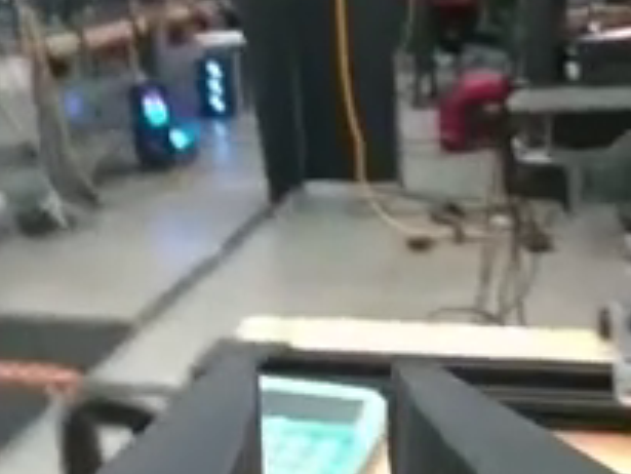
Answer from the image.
Q: In this picture, how far from the camera is the spot at <41, 309>?
A: Looks like 11.7 feet.
Q: Please determine how far apart the spot at <164, 352> and the spot at <186, 84> are.
A: It comes to 9.3 feet.
Q: Is distance camera to the spot at <521, 429> smaller than 0.4 feet? (yes/no)
A: Yes.
Q: Let me know how far beyond the spot at <623, 444> the spot at <318, 44> sits along the viewing direction.
A: 12.3 feet, approximately.
Q: Could you estimate how far the spot at <10, 146> is from the camera?
A: The depth is 17.0 feet.
Q: Order the spot at <186, 84> and the spot at <164, 352> by distance to the camera: which is closest?
A: the spot at <164, 352>
